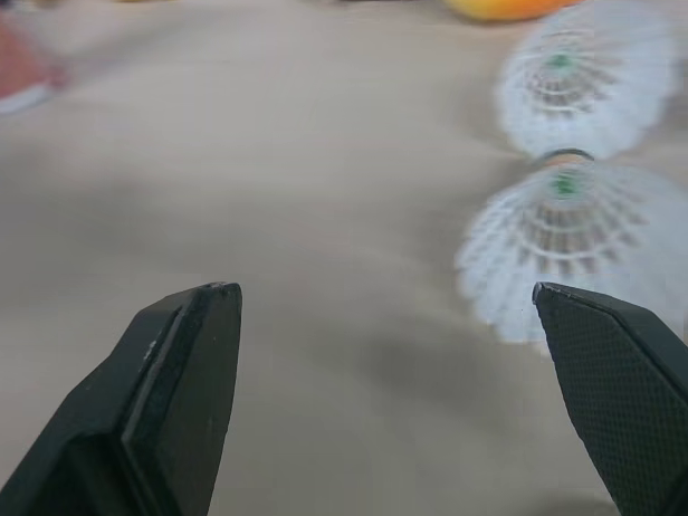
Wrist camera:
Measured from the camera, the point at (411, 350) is 12.6 cm away.
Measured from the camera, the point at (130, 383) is 5.9 cm away.
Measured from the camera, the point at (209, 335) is 7.6 cm away.
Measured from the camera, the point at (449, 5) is 29.0 cm away.
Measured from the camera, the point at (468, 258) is 14.8 cm away.
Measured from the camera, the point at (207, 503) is 7.2 cm away.
